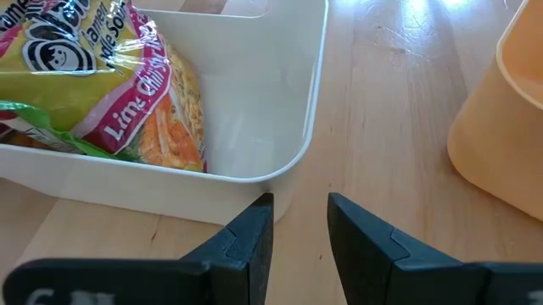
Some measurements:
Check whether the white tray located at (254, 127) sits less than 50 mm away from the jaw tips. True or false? False
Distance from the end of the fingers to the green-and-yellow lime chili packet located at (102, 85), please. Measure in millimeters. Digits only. 102
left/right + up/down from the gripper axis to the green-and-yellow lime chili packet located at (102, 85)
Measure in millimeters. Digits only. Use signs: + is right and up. (-88, 43)
